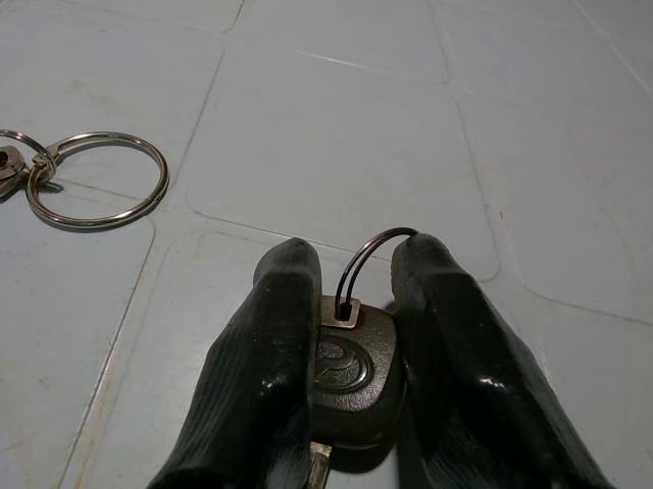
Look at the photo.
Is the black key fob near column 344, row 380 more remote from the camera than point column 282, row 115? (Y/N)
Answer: N
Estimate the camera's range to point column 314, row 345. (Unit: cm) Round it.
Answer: 7 cm
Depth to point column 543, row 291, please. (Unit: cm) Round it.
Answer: 13 cm
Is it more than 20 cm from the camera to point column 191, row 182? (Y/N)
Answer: N
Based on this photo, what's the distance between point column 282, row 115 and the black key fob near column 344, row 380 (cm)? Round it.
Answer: 12 cm
